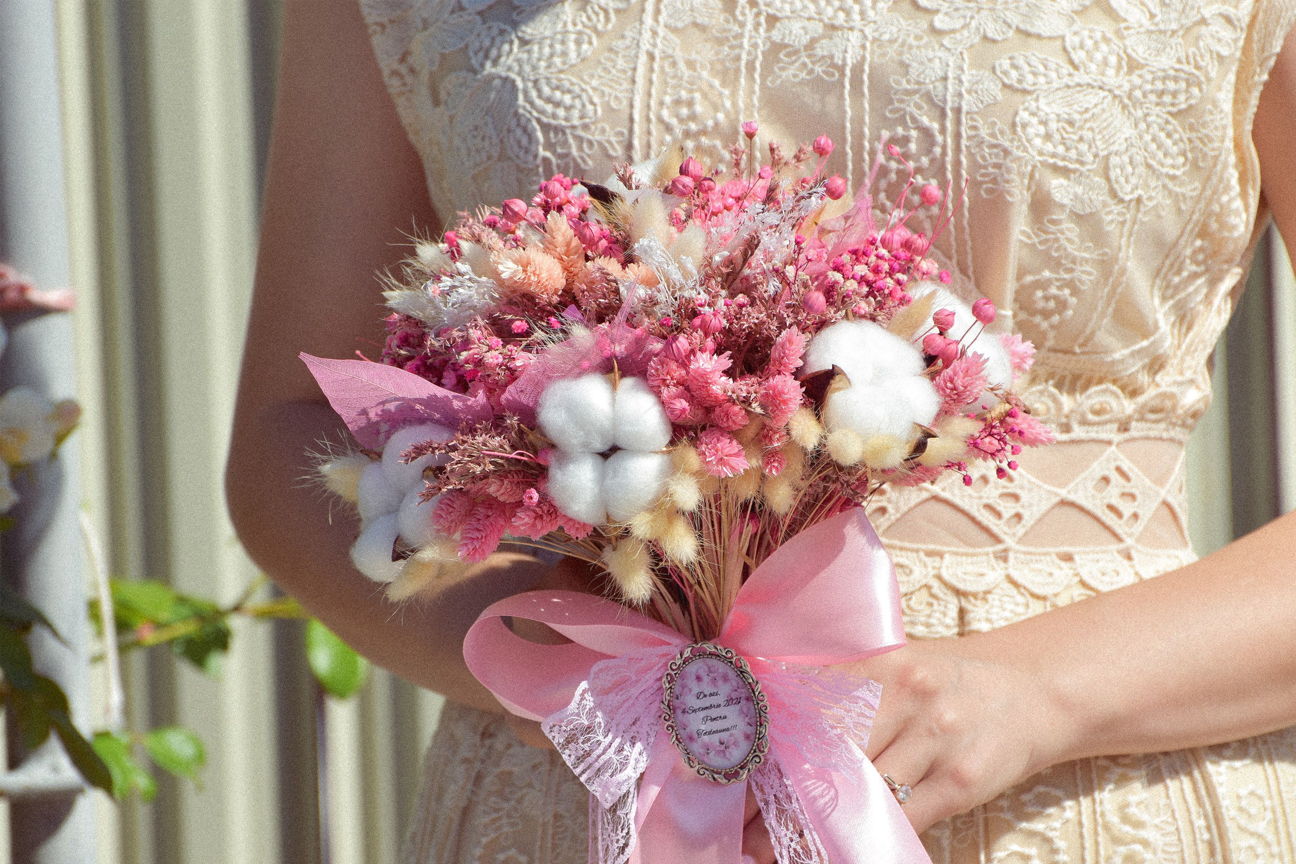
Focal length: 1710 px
- Depth estimate for the ornate metal pendant frame, please.
A. 111 cm
B. 54 cm
C. 27 cm
- B
- Tell me how far into the scene pixel (x=1074, y=209) sits, measured from the camera.
A. 40 cm
B. 109 cm
C. 66 cm
D. 24 cm
- C
- How far back from the lens is pixel (x=1128, y=444)?
A. 70 cm
B. 44 cm
- A
- Camera-to-pixel (x=1074, y=159) range?
A. 316 cm
B. 187 cm
C. 66 cm
D. 111 cm
- C
- Pixel (x=1189, y=229) is how far from the camera?
A. 333 cm
B. 68 cm
C. 116 cm
D. 196 cm
- B
